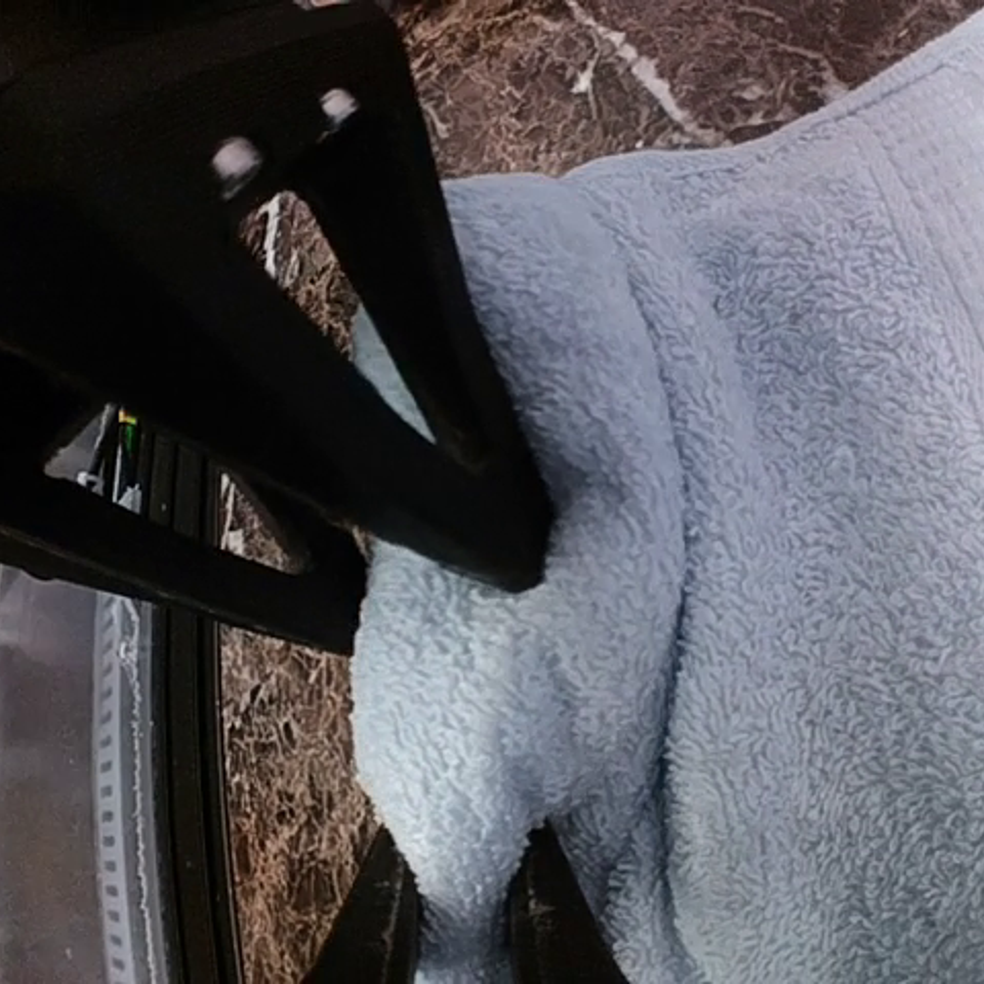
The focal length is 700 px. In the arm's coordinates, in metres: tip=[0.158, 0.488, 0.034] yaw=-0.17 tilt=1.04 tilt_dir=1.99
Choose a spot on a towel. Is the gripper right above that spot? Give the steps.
Towel: pixel (810, 691)
Going straight down, the gripper lands at: (497, 844)
Error right in the picture ≈ 0.048 m
Error up in the picture ≈ 0.020 m
Picture right, in the arm's axes = (cos(yaw), sin(yaw)) = (cos(-0.17), sin(-0.17)) = (0.986, -0.169)
Picture up, in the arm's axes = (-sin(yaw), cos(yaw)) = (0.169, 0.986)
Move = error right × picture right + error up × picture up = 0.048 × (0.986, -0.169) + 0.020 × (0.169, 0.986) = (0.051, 0.012) m
Target = tip + move = (0.158, 0.488) + (0.051, 0.012) = (0.209, 0.500) m
Length of the move = √(0.051² + 0.012²) = 0.052 m
Lined up (within 0.02 m)? 0.052 ≥ 0.02, so no
